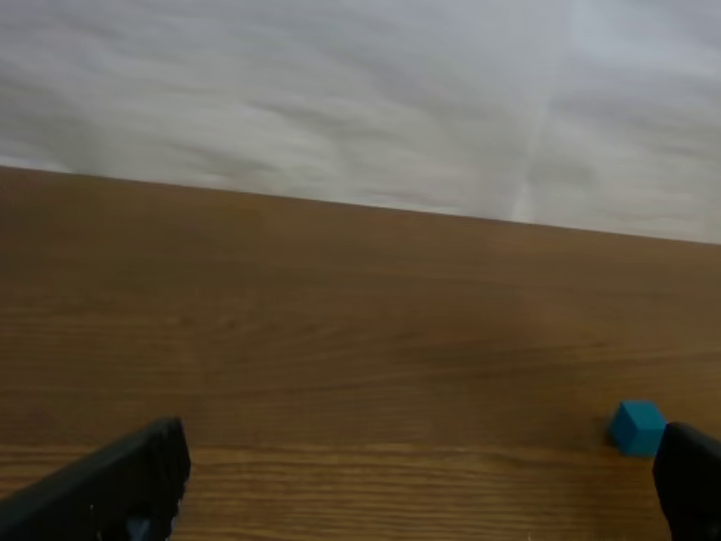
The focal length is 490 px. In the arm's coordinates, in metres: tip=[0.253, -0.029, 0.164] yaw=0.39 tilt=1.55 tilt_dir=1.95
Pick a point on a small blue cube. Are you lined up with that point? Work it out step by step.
Small blue cube: pixel (636, 429)
Where the gripper would land if it went straight down: below the image
Gap right in the image: about 0.169 m
Gap up in the image: about 0.182 m
Image right, in the arm's axes = (cos(yaw), sin(yaw)) = (cos(0.39), sin(0.39)) = (0.925, 0.380)
Image up, in the arm's axes = (-sin(yaw), cos(yaw)) = (-0.380, 0.925)
Move = gap right * image right + gap up * image up = 0.169 * (0.925, 0.380) + 0.182 * (-0.380, 0.925) = (0.087, 0.233) m
New position = tip + move = (0.253, -0.029) + (0.087, 0.233) = (0.340, 0.204) m
Distance to move = sqrt(0.087^2 + 0.233^2) = 0.249 m
Lined up (within 0.02 m)? 0.249 >= 0.02, so no
